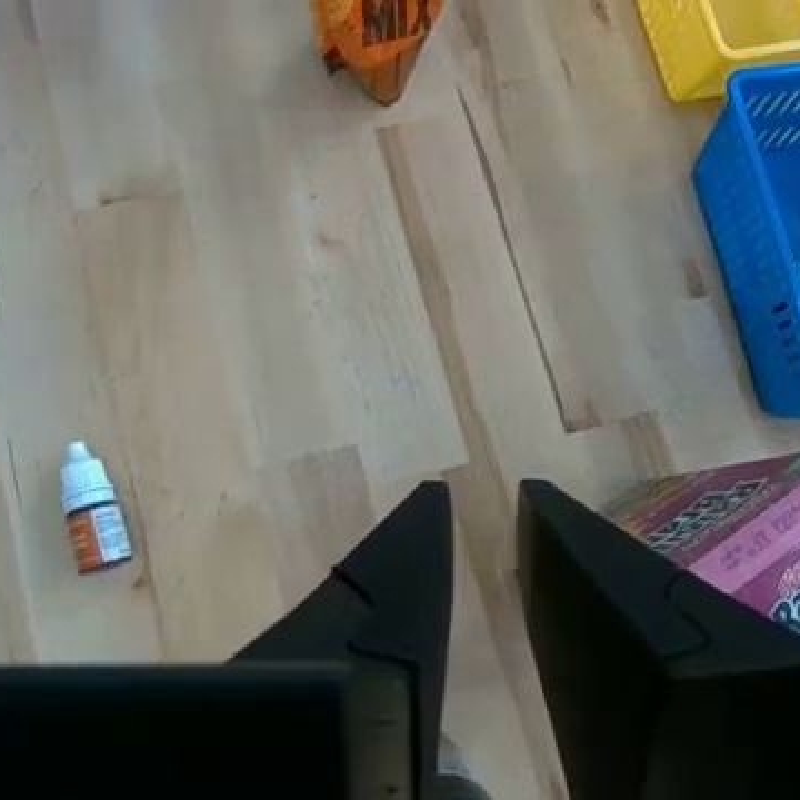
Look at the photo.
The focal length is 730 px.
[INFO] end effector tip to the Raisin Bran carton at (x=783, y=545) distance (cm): 11
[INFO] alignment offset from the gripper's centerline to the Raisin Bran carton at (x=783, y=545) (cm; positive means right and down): [8, 4]
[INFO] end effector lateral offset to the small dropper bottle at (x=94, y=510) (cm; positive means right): -13
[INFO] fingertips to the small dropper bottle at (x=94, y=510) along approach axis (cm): 13
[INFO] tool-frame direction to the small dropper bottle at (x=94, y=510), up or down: down
